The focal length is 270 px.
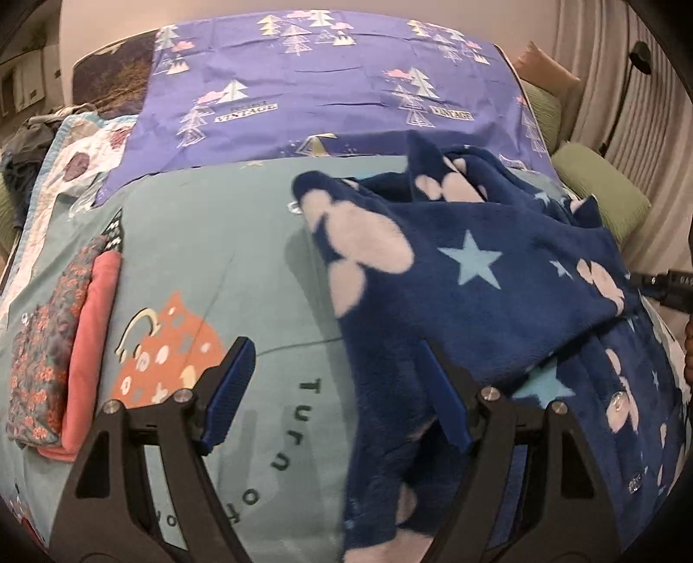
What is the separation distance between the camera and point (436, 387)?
3.35 inches

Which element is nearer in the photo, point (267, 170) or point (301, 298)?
point (301, 298)

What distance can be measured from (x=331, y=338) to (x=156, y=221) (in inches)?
11.20

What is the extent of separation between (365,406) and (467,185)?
218 mm

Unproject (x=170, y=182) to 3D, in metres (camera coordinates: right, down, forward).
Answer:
(-0.257, -0.143, 0.341)

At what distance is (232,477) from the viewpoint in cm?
10.0

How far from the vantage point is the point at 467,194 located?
218mm

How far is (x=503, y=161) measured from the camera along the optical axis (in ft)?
2.084

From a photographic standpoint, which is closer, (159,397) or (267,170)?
(159,397)

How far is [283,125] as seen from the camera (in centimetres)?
51.5

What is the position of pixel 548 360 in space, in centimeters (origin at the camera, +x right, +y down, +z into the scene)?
(13.1, 5.3, 11.9)

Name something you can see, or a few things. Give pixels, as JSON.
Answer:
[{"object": "fleece garment", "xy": [497, 281]}]

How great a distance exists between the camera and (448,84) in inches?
26.51

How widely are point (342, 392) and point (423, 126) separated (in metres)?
0.674

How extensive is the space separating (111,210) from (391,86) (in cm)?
75.1

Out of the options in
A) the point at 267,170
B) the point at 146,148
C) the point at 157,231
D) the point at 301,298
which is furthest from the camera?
the point at 146,148

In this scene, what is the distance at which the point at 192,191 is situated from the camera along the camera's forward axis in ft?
1.025

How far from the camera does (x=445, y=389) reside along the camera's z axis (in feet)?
0.256
